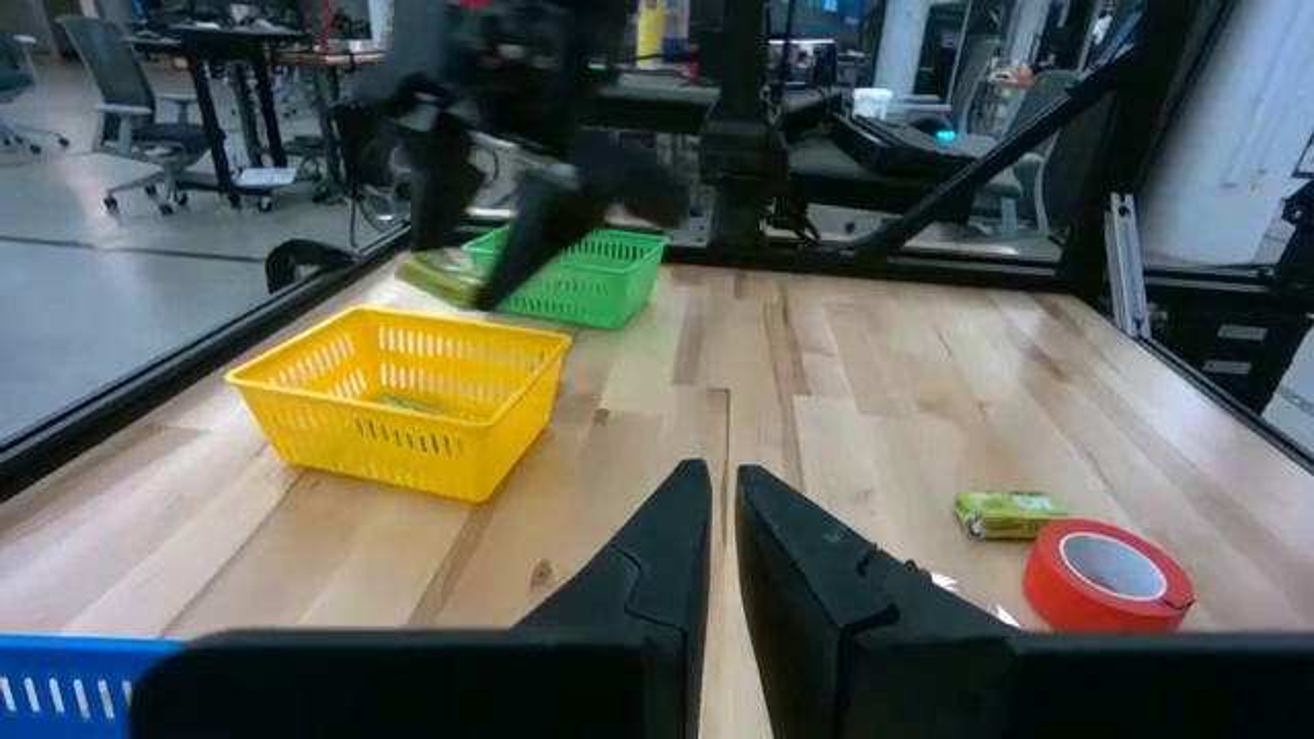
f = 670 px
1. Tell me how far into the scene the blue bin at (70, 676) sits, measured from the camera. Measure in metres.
0.21 m.
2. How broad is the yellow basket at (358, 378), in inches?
7 in.
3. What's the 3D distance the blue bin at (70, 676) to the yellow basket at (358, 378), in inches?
9 in.
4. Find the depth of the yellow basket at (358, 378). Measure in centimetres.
43 cm.
